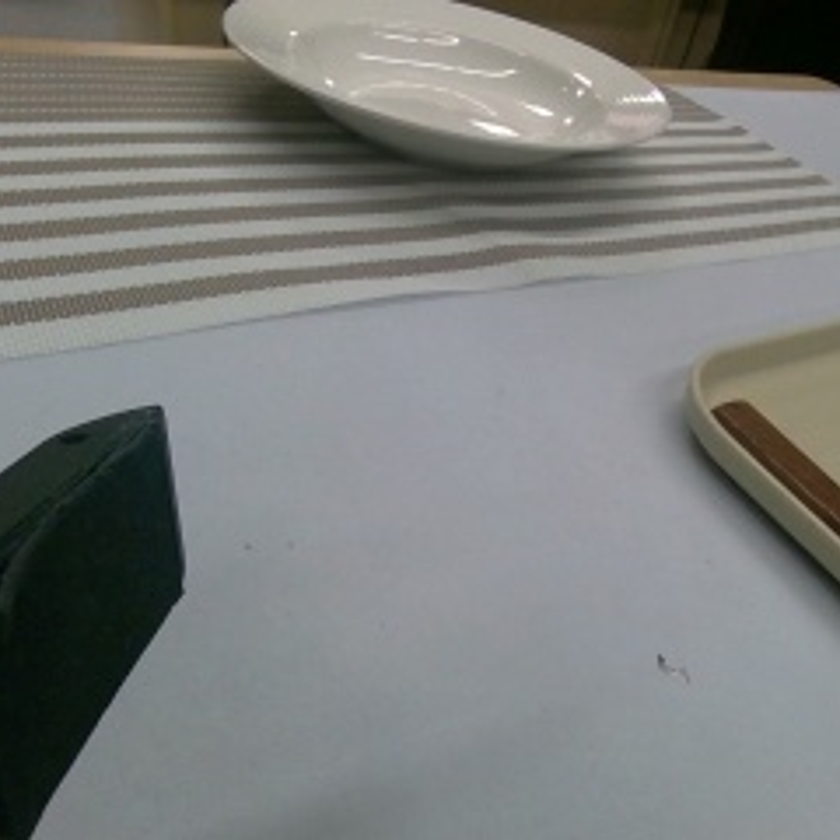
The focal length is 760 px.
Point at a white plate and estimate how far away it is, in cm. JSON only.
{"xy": [484, 96], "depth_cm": 40.8}
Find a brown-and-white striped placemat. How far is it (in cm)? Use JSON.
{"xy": [141, 201], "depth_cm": 26.7}
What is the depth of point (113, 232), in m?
0.25
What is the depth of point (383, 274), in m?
0.26
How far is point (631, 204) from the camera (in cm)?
35.5
